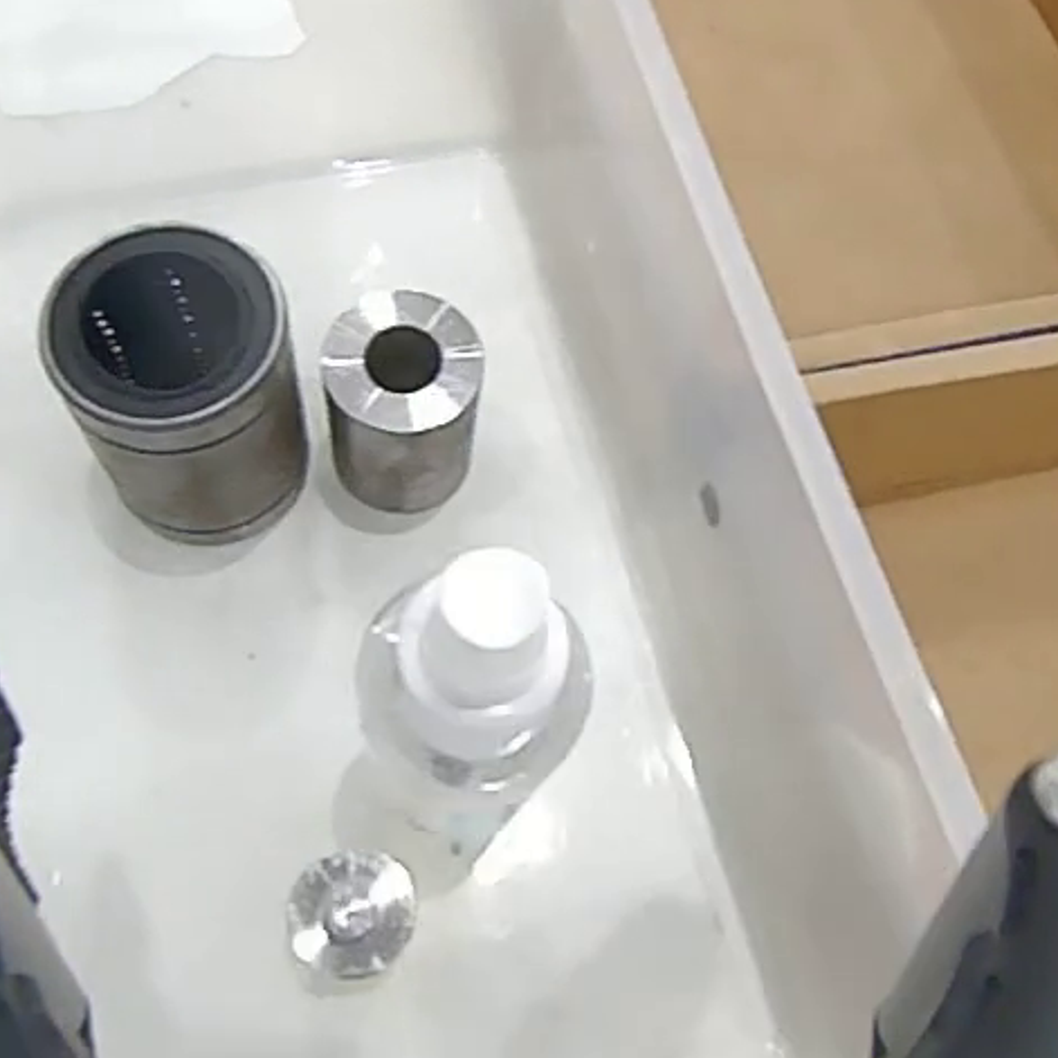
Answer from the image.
Compared to 4 cm, is the small bright disc wider?
=> No.
which one closer to camera, the shorter steel bushing or the bin?
=> The bin.
what is distance of the small bright disc to the camera
=> ~20.6 cm.
